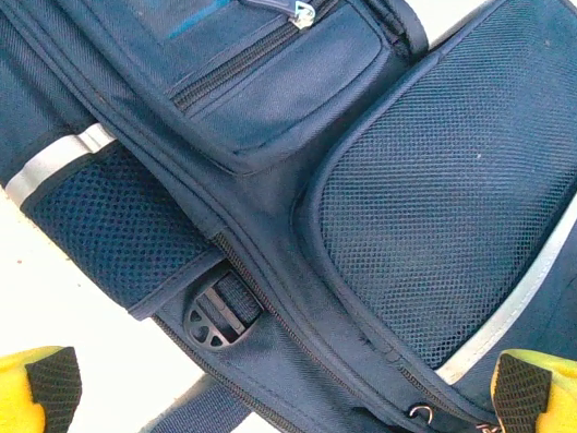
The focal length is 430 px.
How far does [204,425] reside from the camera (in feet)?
0.682

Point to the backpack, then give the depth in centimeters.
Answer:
(430, 171), 20.6 centimeters

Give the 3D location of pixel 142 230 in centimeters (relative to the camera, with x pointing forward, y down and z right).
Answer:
(18.5, 0.6, -6.4)

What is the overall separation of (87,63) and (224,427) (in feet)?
0.596

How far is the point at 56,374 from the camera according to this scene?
85 millimetres

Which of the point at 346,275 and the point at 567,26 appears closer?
the point at 346,275

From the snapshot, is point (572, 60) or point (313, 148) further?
point (572, 60)

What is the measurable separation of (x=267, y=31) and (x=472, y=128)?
0.113 metres

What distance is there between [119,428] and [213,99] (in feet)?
0.510

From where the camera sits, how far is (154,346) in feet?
0.689

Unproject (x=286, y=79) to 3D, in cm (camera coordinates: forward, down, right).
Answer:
(19.8, -6.4, -0.1)

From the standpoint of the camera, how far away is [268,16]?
0.662ft

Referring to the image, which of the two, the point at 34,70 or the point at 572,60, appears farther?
the point at 572,60

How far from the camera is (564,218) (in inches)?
8.46

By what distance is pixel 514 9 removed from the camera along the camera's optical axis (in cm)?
24.7

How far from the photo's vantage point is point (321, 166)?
19.1 centimetres

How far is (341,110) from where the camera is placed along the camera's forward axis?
0.204 m

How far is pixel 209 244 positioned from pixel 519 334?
14.8 centimetres
